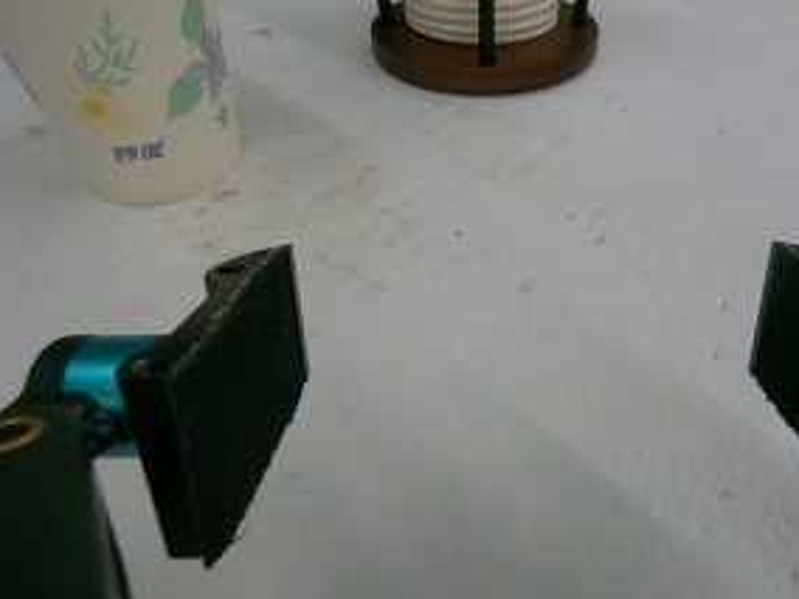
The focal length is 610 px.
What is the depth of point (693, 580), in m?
0.117
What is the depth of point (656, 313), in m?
0.167
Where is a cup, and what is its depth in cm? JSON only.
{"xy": [111, 40], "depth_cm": 16.6}
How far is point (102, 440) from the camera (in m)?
0.073
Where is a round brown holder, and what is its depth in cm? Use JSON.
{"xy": [437, 66], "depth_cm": 25.5}
